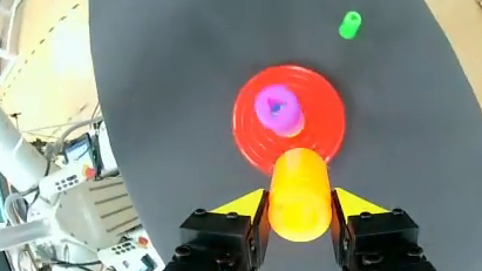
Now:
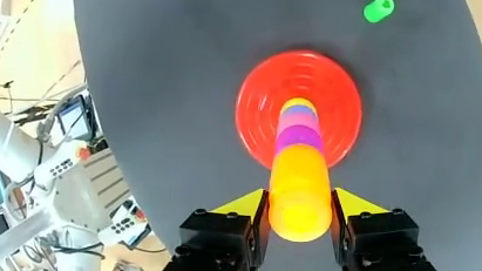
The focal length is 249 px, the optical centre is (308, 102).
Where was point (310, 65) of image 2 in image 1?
[296, 76]
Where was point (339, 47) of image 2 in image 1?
[321, 62]
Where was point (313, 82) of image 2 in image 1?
[300, 93]
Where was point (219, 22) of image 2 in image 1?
[218, 48]
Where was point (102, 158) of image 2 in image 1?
[108, 186]
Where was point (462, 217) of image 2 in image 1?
[466, 219]
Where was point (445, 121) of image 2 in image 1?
[428, 121]
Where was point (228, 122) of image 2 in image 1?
[225, 134]
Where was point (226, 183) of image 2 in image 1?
[224, 193]
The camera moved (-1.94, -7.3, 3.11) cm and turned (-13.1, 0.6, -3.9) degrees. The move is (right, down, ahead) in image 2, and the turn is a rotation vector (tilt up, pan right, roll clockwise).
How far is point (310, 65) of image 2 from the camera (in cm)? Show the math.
Match in image 1: (296, 76)
Lens distortion: small
With the camera's turn undone = (296, 76) rotated by (13.1, -0.6, 3.9) degrees = (297, 15)
Parallax in y = 15 - 65 = -50 px
Pixels from centre = 15 - 102 = -87 px
Depth = (focal length × move down - pixels from centre × move ahead) / parallax = (249 × (-7.3) - (-87) × 3.11) / (-50) = (-1817.7 - (-270.57)) / (-50) = -1547.13 / (-50) = 30.9 cm
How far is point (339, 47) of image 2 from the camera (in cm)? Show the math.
Match in image 1: (321, 62)
Lens distortion: small
With the camera's turn undone = (321, 62) rotated by (13.1, -0.6, 3.9) degrees = (324, 1)
Parallax in y = 1 - 47 = -46 px
Pixels from centre = 1 - 102 = -101 px
Depth = (focal length × move down - pixels from centre × move ahead) / parallax = (249 × (-7.3) - (-101) × 3.11) / (-46) = (-1817.7 - (-314.11)) / (-46) = -1503.59 / (-46) = 32.7 cm
